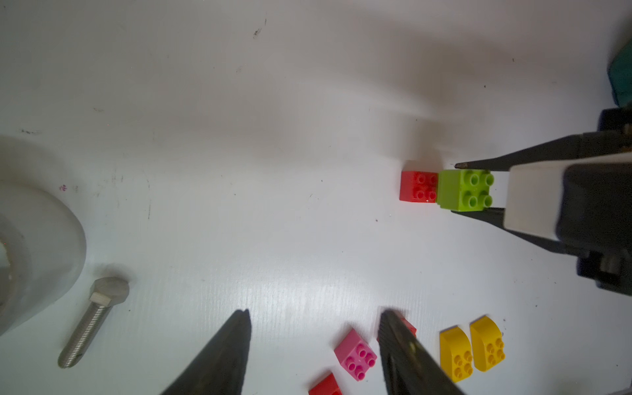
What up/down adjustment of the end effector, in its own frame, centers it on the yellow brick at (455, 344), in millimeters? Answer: 193 mm down
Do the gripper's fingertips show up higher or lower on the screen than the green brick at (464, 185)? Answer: Lower
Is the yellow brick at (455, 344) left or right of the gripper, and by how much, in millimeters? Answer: 177 mm right
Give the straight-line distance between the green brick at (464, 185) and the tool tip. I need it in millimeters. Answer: Roughly 196 mm
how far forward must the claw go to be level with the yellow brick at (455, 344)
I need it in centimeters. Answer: Roughly 10.6 cm
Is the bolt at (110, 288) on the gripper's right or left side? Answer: Left
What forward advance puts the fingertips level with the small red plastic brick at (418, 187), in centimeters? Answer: Roughly 15.8 cm
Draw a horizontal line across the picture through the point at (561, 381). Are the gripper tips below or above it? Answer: Above
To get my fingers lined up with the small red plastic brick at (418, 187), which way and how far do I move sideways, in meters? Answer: 0.113 m right
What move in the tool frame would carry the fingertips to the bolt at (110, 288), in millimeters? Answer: 157 mm left, 47 mm down, 59 mm forward
